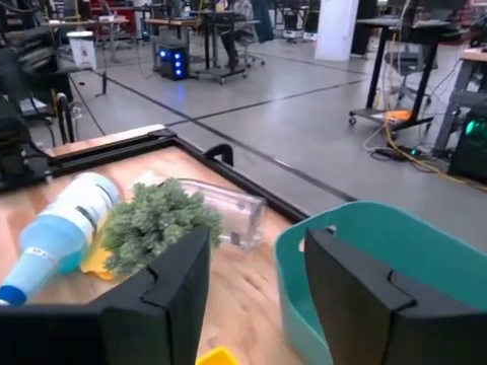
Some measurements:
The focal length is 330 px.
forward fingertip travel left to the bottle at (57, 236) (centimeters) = 29
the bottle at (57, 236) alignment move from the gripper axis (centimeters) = 24 left, 16 down
